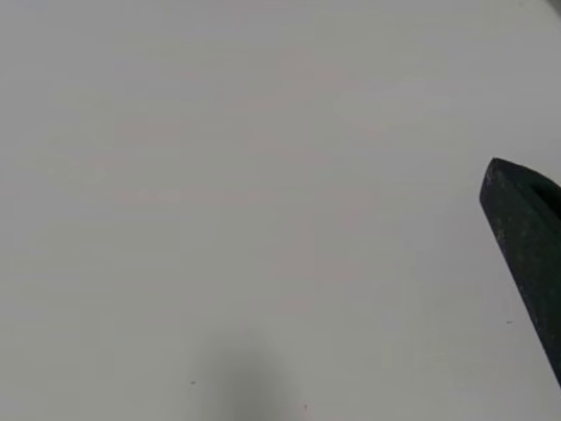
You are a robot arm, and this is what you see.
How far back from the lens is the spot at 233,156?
Estimated at 10.7 in.
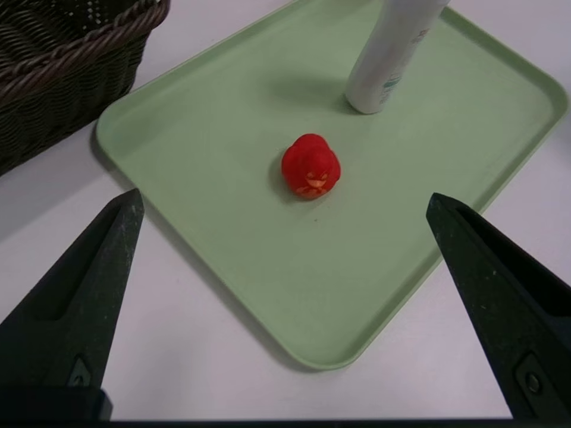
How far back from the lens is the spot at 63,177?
Estimated at 11.2 in.
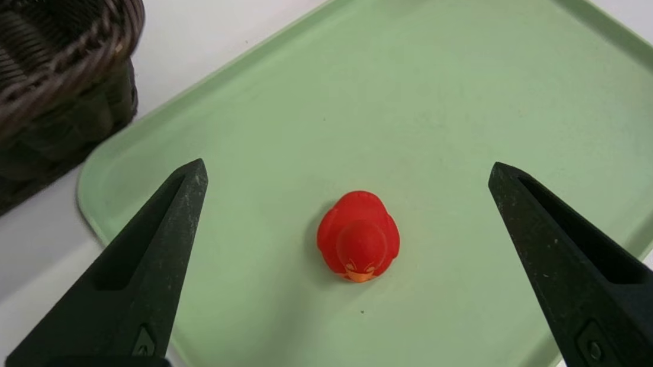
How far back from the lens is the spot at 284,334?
Estimated at 8.4 in.
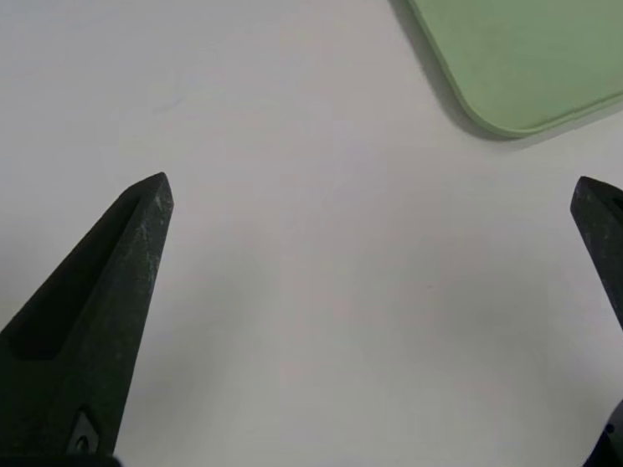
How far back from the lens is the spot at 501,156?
Estimated at 11.8 in.
